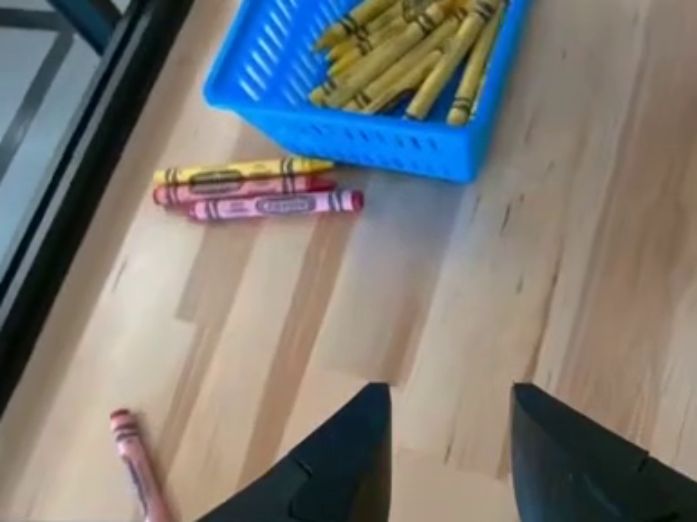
Which vertical direction in the image takes the gripper toward the red crayon seen at (x=255, y=186), down or up?
Answer: Up
Is the blue basket seen at (x=362, y=129) located right of the jaws in this frame? Answer yes or no.
Answer: No
I need the red crayon seen at (x=255, y=186) at the blue basket seen at (x=362, y=129). Do I move it left or right in the picture?
Answer: Right
In the camera frame, which vertical direction should the end effector take to move away from the blue basket seen at (x=362, y=129): up or down?
Answer: Down
